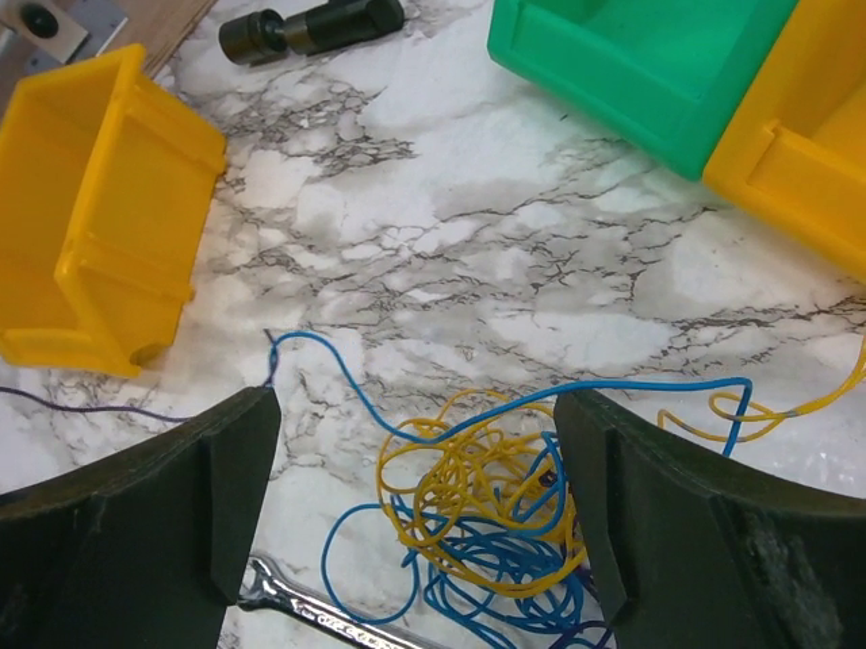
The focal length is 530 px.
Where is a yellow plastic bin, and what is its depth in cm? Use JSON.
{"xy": [110, 165], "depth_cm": 27.6}
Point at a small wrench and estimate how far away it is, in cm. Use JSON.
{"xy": [272, 591], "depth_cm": 24.6}
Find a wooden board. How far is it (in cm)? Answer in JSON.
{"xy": [160, 23], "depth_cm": 42.2}
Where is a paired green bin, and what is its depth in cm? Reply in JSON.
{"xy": [644, 70], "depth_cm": 19.6}
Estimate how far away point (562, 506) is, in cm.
19.6
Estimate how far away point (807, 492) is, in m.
0.073
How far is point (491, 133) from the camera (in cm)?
27.2
